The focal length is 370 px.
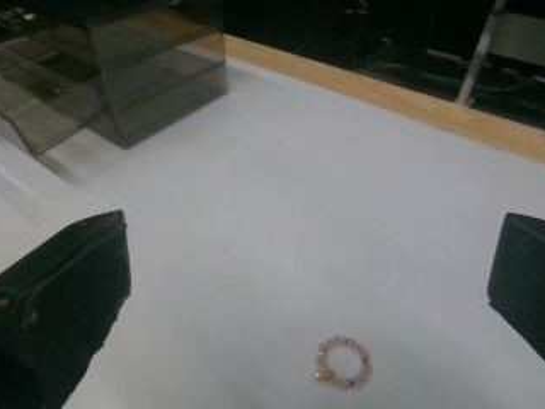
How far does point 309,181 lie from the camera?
29.2 centimetres

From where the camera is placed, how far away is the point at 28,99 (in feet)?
1.175

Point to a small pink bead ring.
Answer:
(343, 362)

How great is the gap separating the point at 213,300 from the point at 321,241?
0.264 ft

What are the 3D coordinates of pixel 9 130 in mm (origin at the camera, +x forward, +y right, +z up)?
(259, -186, 53)

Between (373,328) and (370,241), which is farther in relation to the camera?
(370,241)

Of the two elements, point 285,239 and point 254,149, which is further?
point 254,149

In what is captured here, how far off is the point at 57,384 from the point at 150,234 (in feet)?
0.637

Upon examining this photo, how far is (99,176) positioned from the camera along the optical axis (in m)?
0.296

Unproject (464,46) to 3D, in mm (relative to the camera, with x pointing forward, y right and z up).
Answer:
(1545, 803, 661)

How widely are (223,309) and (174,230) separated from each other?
0.236 ft

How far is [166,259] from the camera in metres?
0.236

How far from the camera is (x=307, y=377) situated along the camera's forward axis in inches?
7.22

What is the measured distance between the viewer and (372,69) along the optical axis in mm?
1858

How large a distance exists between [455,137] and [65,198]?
333 millimetres

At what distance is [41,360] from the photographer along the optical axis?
60 millimetres

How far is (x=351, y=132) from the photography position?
0.342 m
